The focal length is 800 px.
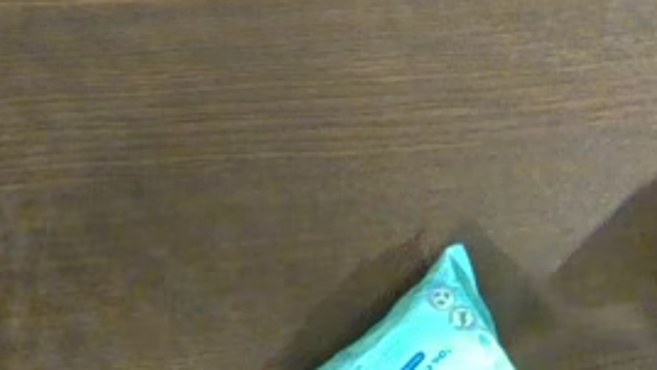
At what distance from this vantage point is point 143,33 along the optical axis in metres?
0.47

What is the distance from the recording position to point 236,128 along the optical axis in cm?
46.9

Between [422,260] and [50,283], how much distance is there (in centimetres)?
21.2

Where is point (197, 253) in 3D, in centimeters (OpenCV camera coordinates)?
(-7.5, 3.8, 45.9)

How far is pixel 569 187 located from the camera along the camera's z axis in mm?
490

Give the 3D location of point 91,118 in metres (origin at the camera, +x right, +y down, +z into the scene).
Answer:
(-0.139, -0.039, 0.459)

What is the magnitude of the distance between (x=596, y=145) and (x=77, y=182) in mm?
311

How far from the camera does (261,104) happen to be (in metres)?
0.47

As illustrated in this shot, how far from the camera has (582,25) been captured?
1.646 ft

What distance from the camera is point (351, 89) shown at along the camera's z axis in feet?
1.57

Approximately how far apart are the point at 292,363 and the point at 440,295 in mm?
91

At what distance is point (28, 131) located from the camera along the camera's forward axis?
45.4 centimetres

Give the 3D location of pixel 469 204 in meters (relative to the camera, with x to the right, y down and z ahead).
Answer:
(0.083, 0.010, 0.481)

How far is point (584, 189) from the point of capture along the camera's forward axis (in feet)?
1.61

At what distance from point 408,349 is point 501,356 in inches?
1.92

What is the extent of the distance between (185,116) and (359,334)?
0.16 m

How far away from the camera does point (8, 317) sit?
443 mm

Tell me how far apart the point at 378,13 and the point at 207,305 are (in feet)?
0.66
